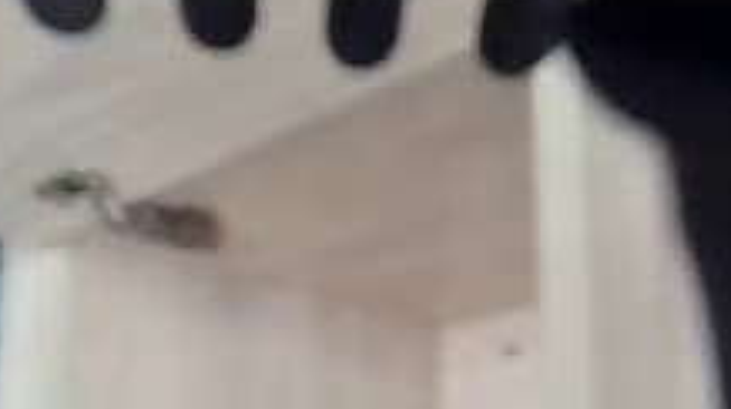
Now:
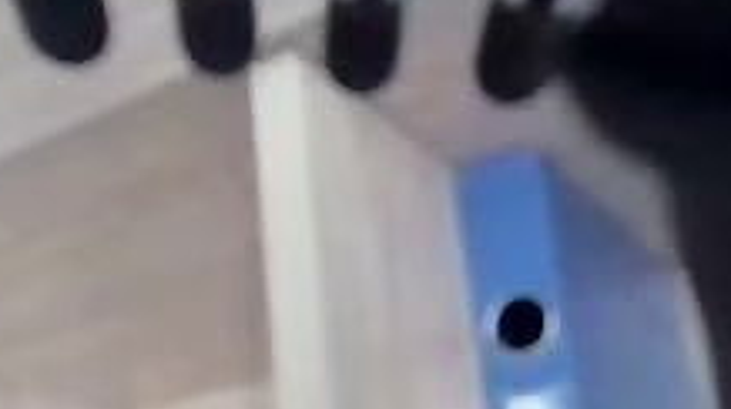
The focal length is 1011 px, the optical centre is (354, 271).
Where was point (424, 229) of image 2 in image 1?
hidden
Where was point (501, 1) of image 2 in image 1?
on the gripper
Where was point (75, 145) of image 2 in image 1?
[379, 106]
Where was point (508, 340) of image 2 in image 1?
out of view
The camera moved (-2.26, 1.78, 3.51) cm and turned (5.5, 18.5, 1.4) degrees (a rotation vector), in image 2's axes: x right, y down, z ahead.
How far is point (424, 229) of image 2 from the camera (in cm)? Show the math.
In image 1: hidden, so can't triangulate
Depth by eye ≈ 38.7 cm
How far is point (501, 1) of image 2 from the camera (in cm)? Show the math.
In image 1: it moves with the camera, so can't triangulate
Depth by eye ≈ 11.8 cm
